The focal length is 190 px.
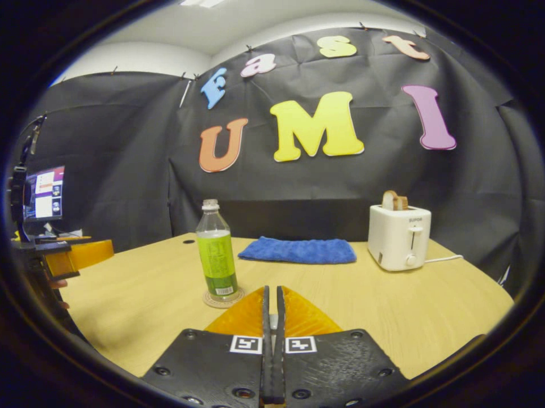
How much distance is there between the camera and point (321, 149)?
2.087 ft

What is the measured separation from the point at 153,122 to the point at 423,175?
60.53 inches

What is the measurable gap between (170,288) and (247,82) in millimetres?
1113

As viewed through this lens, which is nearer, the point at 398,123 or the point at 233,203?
the point at 398,123

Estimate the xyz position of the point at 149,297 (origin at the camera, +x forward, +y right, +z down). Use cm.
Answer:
(25.5, -25.2, 21.2)

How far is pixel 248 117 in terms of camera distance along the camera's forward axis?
2.605 feet

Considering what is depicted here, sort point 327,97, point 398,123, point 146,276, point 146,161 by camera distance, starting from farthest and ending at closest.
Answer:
point 146,161
point 327,97
point 398,123
point 146,276

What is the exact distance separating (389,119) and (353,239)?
0.523 m

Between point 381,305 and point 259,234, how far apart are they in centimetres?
58.7

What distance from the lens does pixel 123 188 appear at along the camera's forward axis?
0.799m

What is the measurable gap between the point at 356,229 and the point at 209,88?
131.7 cm

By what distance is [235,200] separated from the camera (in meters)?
0.804

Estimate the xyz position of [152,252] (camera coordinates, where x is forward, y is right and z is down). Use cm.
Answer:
(54.9, -45.2, 20.2)

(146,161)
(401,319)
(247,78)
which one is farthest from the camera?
(146,161)

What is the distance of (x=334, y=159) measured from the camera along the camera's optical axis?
2.002 ft

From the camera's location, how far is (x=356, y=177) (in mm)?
573

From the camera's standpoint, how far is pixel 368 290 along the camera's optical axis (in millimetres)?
285

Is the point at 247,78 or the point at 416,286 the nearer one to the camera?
the point at 416,286

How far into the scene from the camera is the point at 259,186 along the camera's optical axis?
0.754 m

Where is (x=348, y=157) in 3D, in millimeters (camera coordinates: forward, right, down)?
(584, 269, -188)

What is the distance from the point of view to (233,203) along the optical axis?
80.7 cm

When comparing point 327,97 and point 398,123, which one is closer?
point 398,123

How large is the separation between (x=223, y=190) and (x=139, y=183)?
0.601 metres
